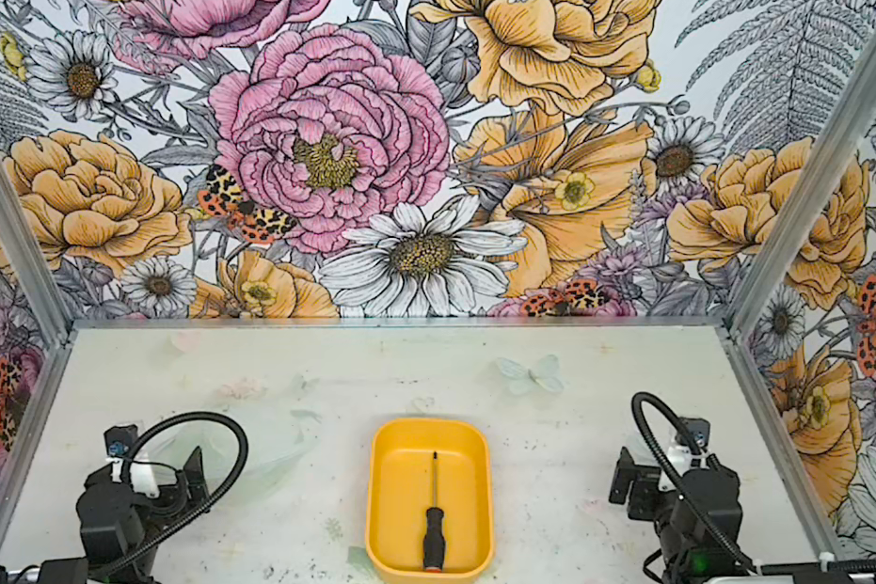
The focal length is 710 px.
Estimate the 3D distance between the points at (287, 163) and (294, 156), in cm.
1.5
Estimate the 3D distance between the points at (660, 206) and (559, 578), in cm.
59.3
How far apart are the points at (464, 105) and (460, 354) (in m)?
0.409
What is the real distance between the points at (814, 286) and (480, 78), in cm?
59.8
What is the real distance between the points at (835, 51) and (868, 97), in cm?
7.8
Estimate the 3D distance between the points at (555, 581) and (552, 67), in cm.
68.0
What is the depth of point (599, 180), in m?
1.072
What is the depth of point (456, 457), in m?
1.050
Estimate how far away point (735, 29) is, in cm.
90.8
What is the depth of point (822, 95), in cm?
97.0
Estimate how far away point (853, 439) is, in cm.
100.1
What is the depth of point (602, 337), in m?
1.243
